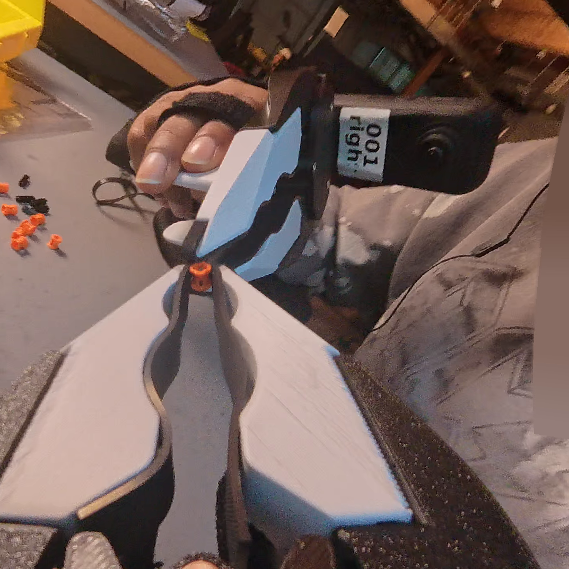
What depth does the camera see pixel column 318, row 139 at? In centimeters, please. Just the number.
23.5
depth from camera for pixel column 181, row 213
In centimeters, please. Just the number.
25.3
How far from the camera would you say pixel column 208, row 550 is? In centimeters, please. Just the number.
19.0
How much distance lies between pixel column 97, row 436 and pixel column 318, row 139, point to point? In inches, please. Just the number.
7.9
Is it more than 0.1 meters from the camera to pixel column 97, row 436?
no
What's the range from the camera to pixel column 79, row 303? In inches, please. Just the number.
10.0
